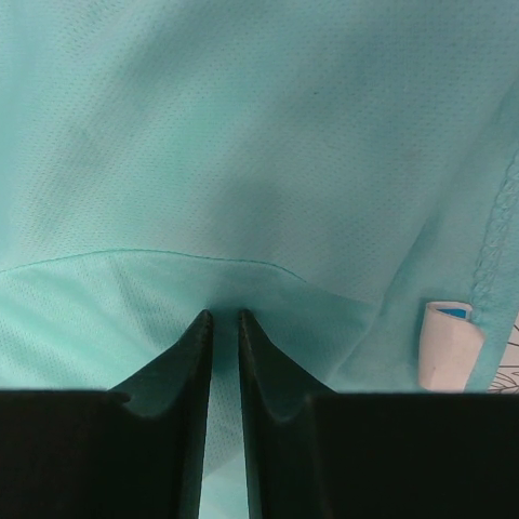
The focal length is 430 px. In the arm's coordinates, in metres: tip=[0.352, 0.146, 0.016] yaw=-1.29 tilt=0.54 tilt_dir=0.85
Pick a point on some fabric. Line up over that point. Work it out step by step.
Fabric: pixel (109, 168)
Spot straight below the gripper: (224, 318)
Error right in the picture ≈ -0.034 m
Error up in the picture ≈ 0.052 m
Picture right, in the arm's axes = (cos(yaw), sin(yaw)) = (cos(-1.29), sin(-1.29)) = (0.277, -0.961)
Picture up, in the arm's axes = (-sin(yaw), cos(yaw)) = (0.961, 0.277)
Move = error right × picture right + error up × picture up = -0.034 × (0.277, -0.961) + 0.052 × (0.961, 0.277) = (0.041, 0.047) m
New position = tip + move = (0.352, 0.146) + (0.041, 0.047) = (0.393, 0.193) m
Distance to move = √(0.041² + 0.047²) = 0.062 m
Lined up to begin with (within 0.02 m)? 0.062 ≥ 0.02, so no
